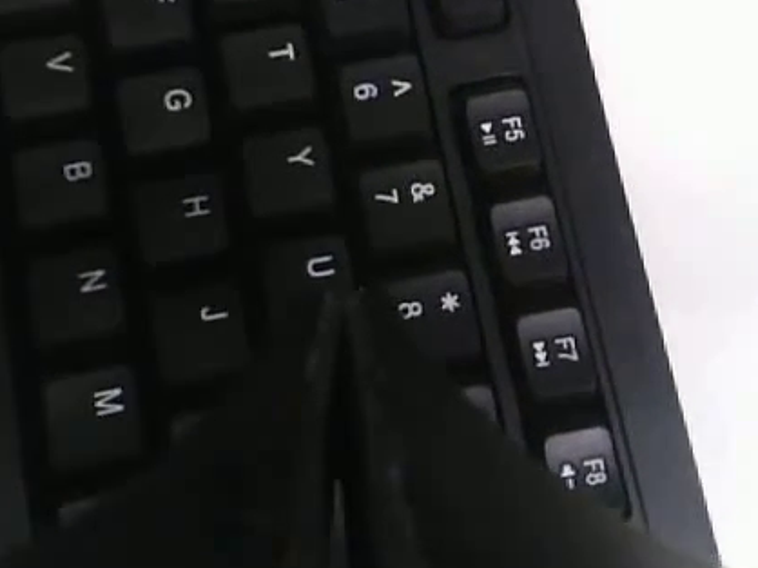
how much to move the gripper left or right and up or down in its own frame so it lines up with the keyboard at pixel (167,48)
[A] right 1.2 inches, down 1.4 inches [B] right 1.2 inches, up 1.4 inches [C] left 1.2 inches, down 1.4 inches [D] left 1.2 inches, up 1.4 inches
[D] left 1.2 inches, up 1.4 inches
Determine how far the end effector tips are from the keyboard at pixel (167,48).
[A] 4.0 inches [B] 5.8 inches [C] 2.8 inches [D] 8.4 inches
[C] 2.8 inches
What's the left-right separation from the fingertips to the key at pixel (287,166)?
left 0.3 inches
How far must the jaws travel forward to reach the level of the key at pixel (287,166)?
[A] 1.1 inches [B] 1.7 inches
[B] 1.7 inches
